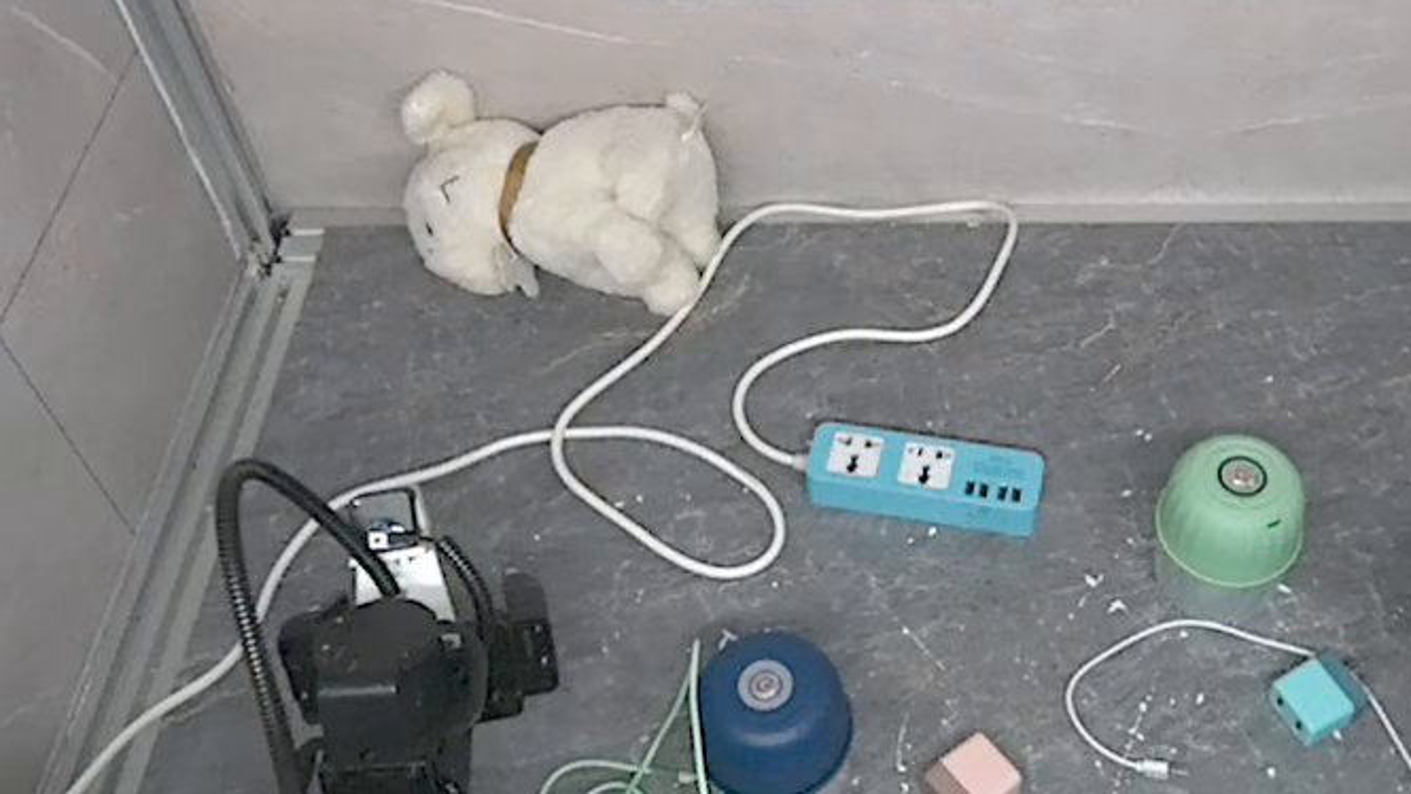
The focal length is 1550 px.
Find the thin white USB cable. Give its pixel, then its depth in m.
(1399, 741), 0.946 m
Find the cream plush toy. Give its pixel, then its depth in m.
(639, 226), 1.107 m
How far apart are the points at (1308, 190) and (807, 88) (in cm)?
41.1
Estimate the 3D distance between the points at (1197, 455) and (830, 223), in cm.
40.1
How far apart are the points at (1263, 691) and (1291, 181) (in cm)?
45.4
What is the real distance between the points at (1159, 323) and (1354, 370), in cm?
14.7
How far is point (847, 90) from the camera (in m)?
1.177
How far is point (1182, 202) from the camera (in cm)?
126.5
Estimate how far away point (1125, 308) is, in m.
1.175
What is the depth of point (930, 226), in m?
1.231
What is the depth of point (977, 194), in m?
1.263
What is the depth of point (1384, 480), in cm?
107.9
